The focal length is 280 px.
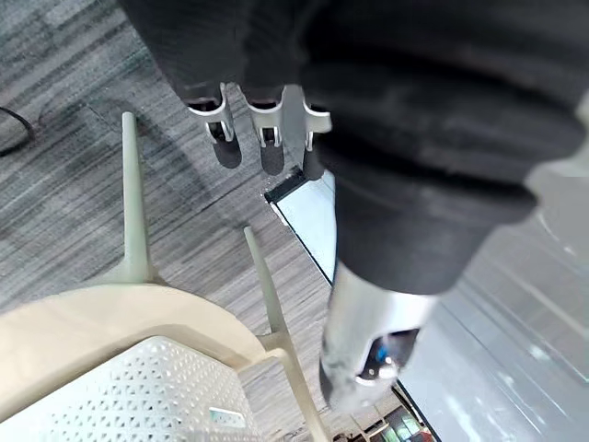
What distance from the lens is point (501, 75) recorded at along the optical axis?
6.5 centimetres

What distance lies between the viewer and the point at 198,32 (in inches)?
2.37

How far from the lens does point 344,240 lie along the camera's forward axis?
0.252 ft

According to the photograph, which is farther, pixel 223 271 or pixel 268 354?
pixel 223 271

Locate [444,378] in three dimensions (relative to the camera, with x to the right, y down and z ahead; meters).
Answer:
(0.215, 0.228, 0.420)

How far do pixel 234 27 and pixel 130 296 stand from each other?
28.7cm

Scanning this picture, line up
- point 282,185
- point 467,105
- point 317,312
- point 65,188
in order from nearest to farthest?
point 467,105 < point 65,188 < point 282,185 < point 317,312

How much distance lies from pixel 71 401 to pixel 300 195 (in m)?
0.56

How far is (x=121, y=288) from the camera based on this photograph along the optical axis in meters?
0.26

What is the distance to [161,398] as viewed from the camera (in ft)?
0.92

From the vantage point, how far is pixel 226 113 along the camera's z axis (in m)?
0.13

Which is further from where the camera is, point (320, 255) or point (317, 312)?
point (317, 312)

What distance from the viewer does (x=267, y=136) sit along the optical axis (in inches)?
5.83

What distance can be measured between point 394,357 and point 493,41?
8.9cm

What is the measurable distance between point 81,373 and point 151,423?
0.327ft

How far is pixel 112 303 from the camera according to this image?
0.872ft

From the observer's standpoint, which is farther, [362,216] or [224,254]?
[224,254]

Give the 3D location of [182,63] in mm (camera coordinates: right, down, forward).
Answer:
(-29, -41, 68)

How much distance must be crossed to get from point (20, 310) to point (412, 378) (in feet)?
1.60

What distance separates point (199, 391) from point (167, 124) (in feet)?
1.55

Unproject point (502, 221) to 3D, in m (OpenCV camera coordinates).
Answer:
(0.046, -0.002, 0.064)

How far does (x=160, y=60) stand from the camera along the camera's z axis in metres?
0.07

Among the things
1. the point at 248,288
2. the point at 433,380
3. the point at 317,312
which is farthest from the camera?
the point at 317,312
